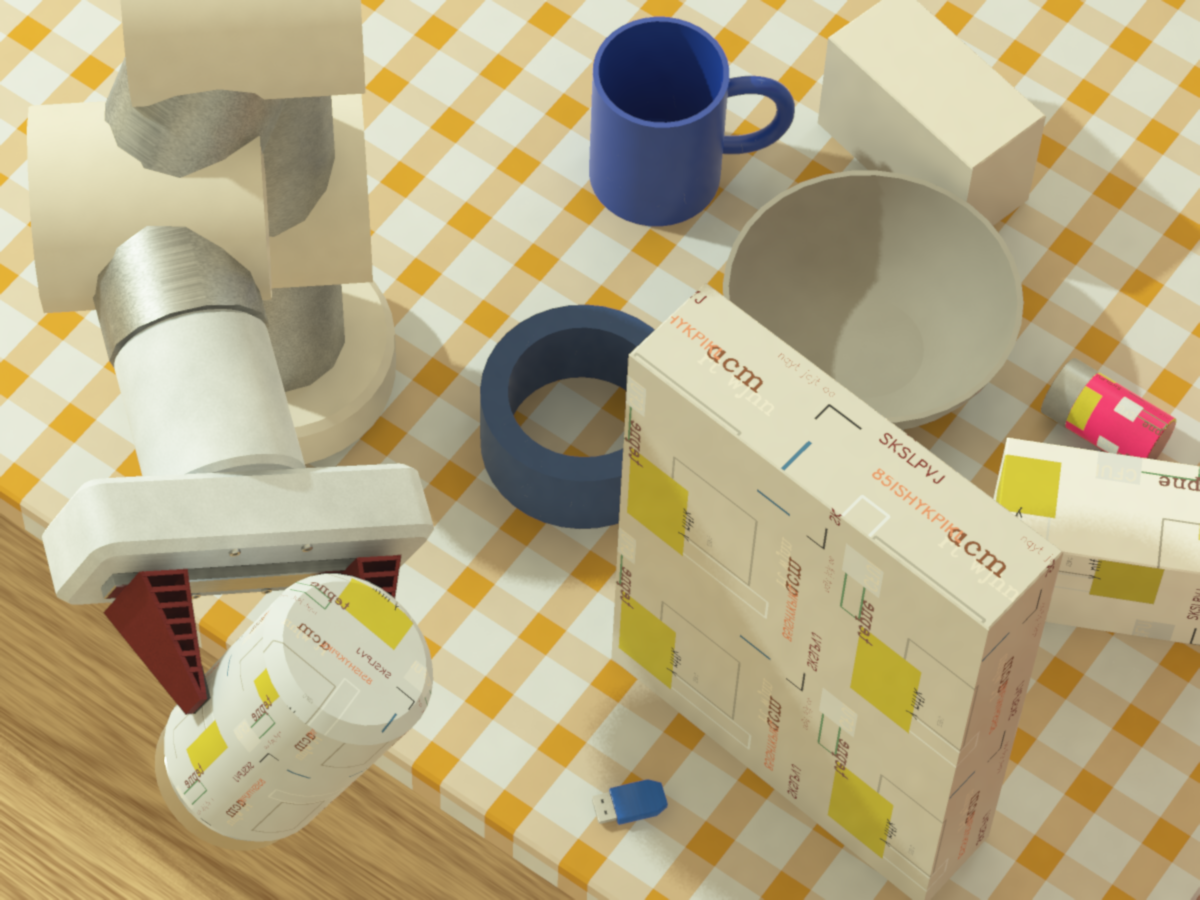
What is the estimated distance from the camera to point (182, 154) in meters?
1.64

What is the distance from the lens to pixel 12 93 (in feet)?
6.77

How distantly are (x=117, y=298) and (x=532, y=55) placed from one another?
49.9 centimetres

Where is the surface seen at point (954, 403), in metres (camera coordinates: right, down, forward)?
(0.177, -0.023, 1.916)

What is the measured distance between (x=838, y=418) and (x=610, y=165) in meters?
0.40

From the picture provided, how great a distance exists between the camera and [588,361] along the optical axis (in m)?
1.97

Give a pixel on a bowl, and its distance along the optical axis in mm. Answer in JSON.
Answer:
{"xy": [882, 289], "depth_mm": 2008}

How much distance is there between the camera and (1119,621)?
6.242 feet

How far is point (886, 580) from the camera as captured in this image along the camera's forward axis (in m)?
1.63

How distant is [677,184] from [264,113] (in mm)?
402

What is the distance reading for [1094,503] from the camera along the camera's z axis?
1.87m

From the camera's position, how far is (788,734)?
1.81 meters

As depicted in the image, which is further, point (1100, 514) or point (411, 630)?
point (1100, 514)

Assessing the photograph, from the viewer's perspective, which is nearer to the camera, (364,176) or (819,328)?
(364,176)

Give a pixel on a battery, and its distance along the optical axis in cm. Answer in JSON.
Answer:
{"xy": [1107, 413], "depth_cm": 194.2}

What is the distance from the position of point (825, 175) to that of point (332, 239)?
304mm

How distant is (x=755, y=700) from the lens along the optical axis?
5.934ft

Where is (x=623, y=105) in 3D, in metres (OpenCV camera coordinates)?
(0.013, -0.183, 2.043)

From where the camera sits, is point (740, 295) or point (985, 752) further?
point (740, 295)
